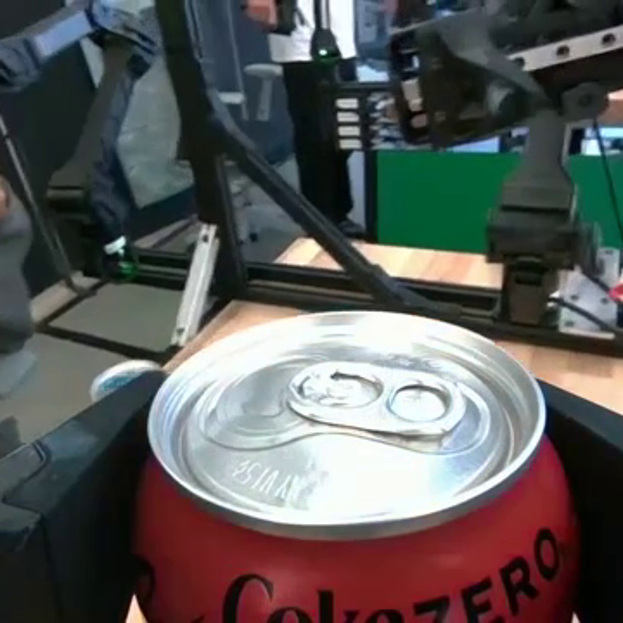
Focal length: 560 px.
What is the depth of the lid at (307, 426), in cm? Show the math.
Physical size: about 5.5 cm
Edges: (149, 434), (543, 416)
Size in pixels = sqrt((543 - 149)^2 + (434 - 416)^2) = 394 px
Depth = focal length * physical size / size in pixels = 560 * 5.5 / 394 = 7.8 cm
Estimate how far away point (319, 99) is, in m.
1.941
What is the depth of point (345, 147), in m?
1.846
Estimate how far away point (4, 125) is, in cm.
222.3
